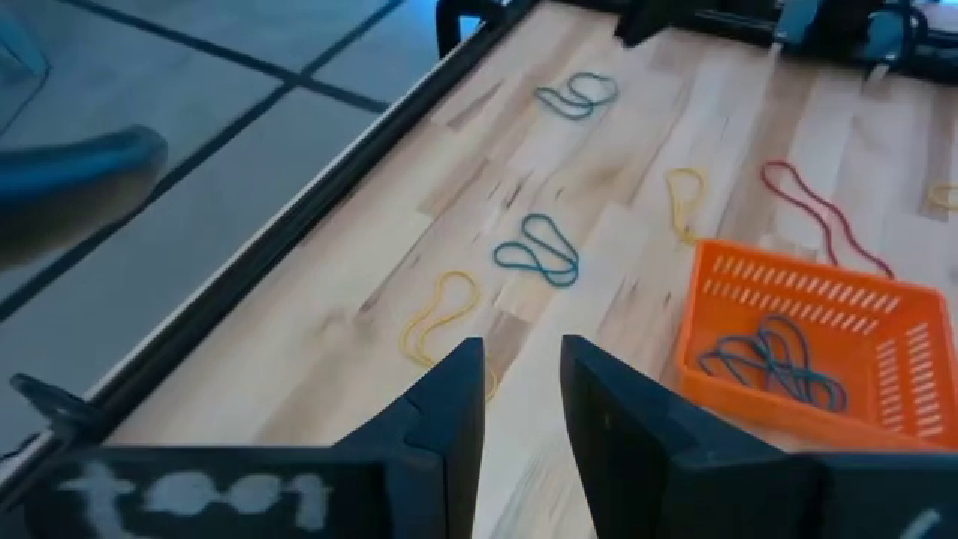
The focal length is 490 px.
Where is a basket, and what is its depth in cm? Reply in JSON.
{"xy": [873, 321], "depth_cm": 33.9}
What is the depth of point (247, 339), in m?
0.386
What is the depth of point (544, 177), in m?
0.473
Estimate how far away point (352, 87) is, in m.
2.134
